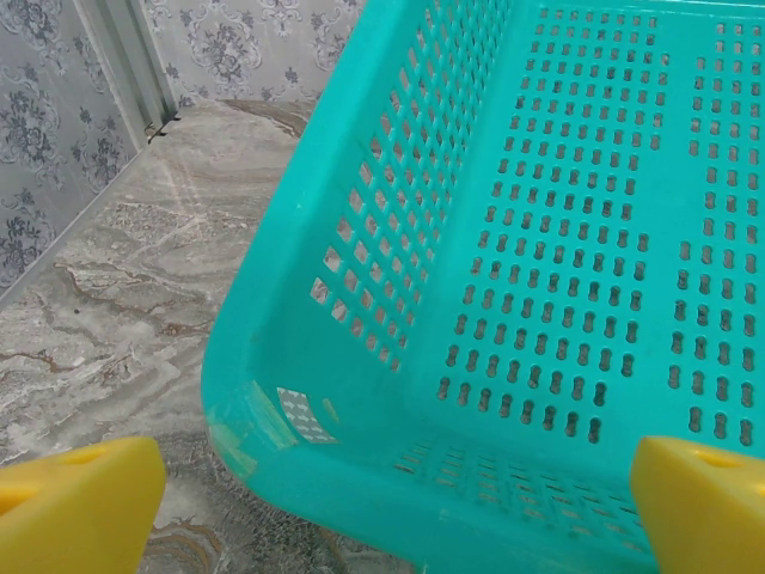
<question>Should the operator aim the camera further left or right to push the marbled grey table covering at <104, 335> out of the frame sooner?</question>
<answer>right</answer>
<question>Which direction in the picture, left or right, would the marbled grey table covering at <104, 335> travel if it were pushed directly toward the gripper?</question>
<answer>right</answer>
